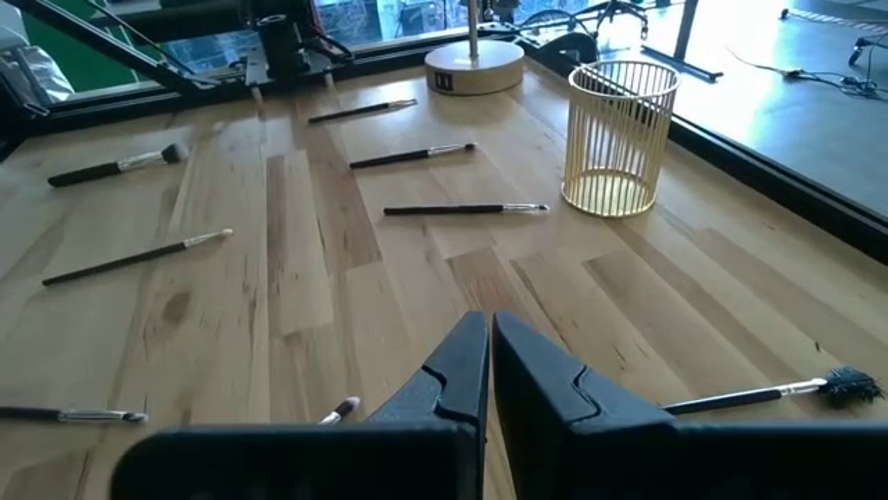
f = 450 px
<question>If I want the jaws centered on the silver ferrule seen at (809, 386) vertically in the wrist view, how far up or down do I go? Roughly is fine.</question>
<answer>9 cm down</answer>
<question>The gripper needs to line up with the silver ferrule seen at (809, 386); what side-to-side move does that take? Roughly is fine.</question>
<answer>18 cm to the right</answer>
<question>Would you say the dark-handled brush seen at (849, 388) is left or right of the gripper?</question>
<answer>right</answer>
<question>wrist camera: gripper needs up or down to point at the dark-handled brush seen at (849, 388)?</question>
<answer>down</answer>
<question>Would the silver ferrule seen at (809, 386) remain out ahead of the end effector after it moves 4 cm forward?</question>
<answer>yes</answer>
